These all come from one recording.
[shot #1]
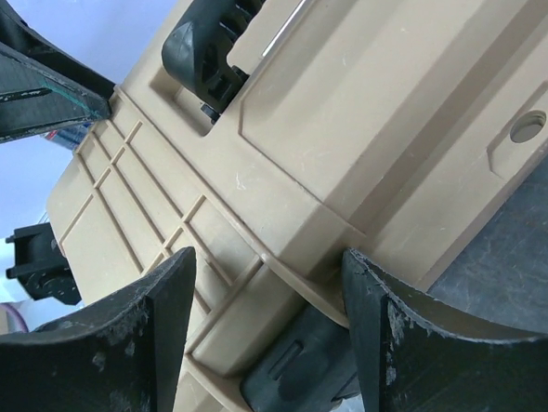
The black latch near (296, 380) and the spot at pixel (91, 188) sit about 7 inches from each other.
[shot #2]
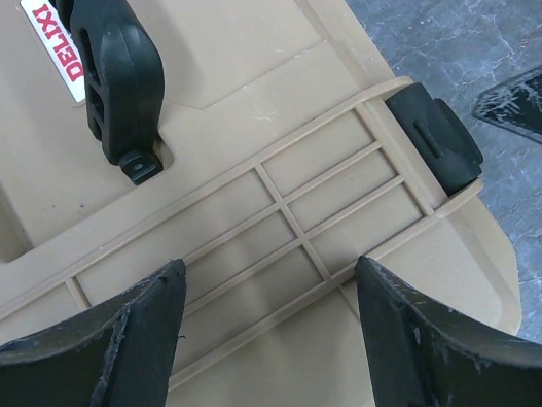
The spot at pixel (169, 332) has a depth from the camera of 5 inches.
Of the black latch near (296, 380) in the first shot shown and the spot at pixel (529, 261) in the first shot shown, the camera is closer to the black latch near (296, 380) in the first shot shown.
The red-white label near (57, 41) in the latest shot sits 7 inches from the camera.
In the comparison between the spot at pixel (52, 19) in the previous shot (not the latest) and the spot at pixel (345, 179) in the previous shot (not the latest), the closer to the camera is the spot at pixel (345, 179) in the previous shot (not the latest).
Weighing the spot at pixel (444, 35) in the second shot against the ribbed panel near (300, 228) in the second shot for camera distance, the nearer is the ribbed panel near (300, 228) in the second shot.
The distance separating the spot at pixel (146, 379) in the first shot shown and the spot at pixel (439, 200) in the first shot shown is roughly 5 inches.
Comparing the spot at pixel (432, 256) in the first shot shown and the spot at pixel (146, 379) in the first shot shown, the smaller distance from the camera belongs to the spot at pixel (146, 379) in the first shot shown.
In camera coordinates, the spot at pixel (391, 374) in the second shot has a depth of 4 inches.
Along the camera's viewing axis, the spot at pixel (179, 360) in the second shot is 6 inches out.
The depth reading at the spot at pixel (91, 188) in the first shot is 9 inches.
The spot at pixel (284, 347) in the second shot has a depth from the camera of 6 inches.
